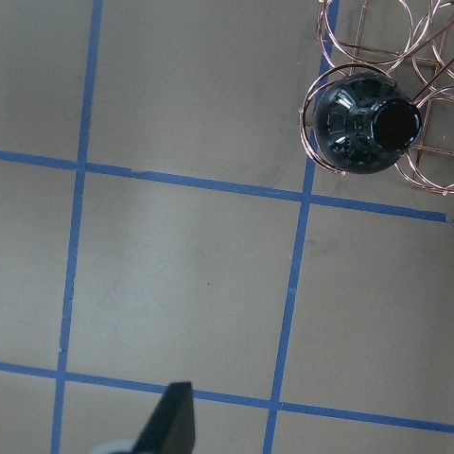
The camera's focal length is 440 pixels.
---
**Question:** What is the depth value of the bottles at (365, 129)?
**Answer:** 22.7 cm

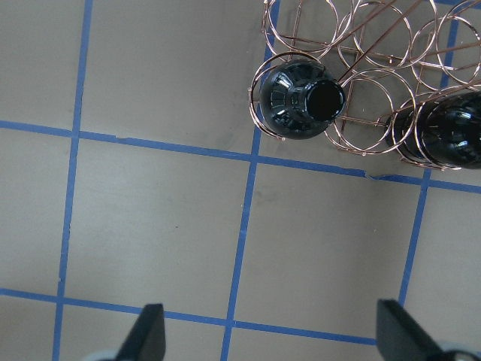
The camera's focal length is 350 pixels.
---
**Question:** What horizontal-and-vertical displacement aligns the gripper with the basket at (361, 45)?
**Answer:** 14.5 cm to the right, then 20.1 cm up

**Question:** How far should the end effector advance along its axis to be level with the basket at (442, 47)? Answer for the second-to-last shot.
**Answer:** 32.3 cm

